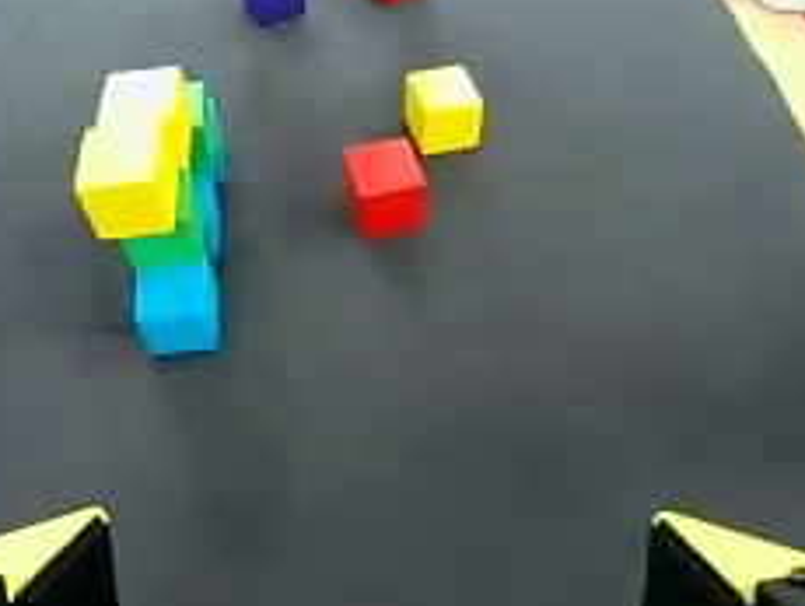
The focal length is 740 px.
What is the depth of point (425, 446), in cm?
28.7
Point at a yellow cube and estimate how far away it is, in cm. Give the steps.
Location: (127, 183)
Edge pixels: (127, 120), (127, 236)
Size in the image = 236 - 120 = 116 px
True size: about 4.3 cm
Distance = focal length * true size / size in the image = 740 * 4.3 / 116 = 27.4 cm
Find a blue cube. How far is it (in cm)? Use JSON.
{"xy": [176, 299], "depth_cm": 28.7}
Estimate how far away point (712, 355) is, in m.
0.307
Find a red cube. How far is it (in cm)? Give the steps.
Location: (386, 183)
Edge pixels: (377, 140), (395, 233)
Size in the image = sqrt((395 - 377)^2 + (233 - 140)^2) = 95 px
True size: about 4.3 cm
Distance = focal length * true size / size in the image = 740 * 4.3 / 95 = 33.5 cm
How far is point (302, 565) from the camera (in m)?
0.260
